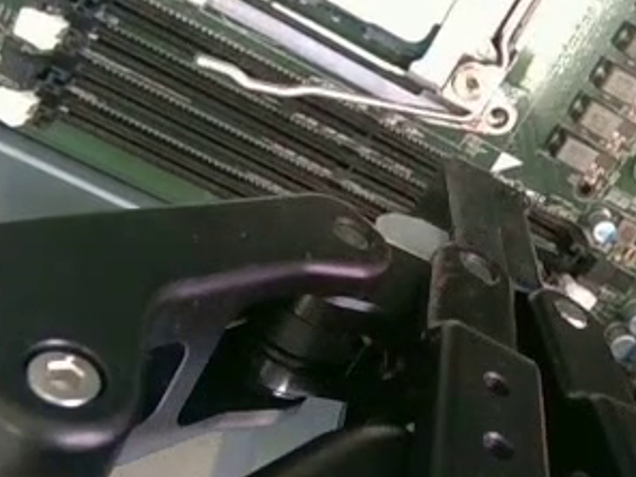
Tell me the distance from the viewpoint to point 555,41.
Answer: 21.0 centimeters.
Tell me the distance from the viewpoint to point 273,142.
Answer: 22.5 centimeters.
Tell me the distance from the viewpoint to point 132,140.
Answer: 22.4 centimeters.
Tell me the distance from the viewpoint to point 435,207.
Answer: 15.1 centimeters.
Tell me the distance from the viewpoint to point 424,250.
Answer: 13.3 centimeters.
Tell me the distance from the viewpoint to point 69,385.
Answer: 7.4 centimeters.
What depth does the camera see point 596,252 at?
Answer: 21.9 centimeters.
